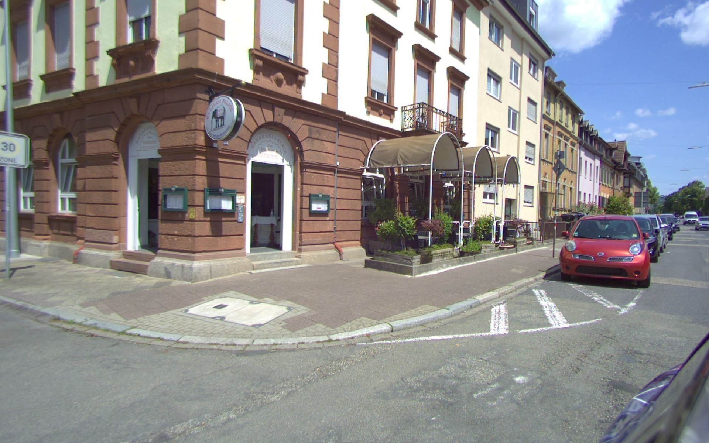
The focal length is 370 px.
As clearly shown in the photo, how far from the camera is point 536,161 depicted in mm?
24725

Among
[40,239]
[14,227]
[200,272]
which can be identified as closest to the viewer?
[200,272]

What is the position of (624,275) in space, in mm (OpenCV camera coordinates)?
(5671, 1159, 7578)

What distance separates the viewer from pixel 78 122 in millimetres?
9780

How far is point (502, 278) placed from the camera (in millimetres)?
8304

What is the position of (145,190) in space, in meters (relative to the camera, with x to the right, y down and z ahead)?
(-5.38, -0.69, 9.67)

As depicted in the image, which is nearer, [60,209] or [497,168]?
[60,209]

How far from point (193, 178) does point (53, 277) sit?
372 centimetres

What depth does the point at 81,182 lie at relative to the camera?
385 inches

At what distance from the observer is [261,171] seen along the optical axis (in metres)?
10.9

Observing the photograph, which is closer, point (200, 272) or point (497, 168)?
point (200, 272)

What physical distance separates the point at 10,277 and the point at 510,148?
2237cm

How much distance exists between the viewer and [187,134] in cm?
766

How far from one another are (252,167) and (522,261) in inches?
334

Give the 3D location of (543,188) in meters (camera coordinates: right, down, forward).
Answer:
(13.74, -1.94, 26.00)

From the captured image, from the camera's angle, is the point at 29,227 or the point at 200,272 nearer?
the point at 200,272

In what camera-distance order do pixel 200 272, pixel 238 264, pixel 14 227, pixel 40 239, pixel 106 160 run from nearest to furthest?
pixel 200 272, pixel 238 264, pixel 106 160, pixel 40 239, pixel 14 227

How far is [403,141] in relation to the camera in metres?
10.8

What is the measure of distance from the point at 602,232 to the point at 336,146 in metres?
7.53

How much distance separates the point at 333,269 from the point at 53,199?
8.72m

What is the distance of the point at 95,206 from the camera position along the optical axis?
920cm

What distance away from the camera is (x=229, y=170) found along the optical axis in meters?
8.15

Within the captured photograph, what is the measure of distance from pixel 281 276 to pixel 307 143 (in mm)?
3662
